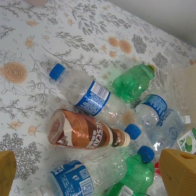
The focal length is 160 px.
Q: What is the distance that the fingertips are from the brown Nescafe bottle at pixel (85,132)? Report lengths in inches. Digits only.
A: 6.2
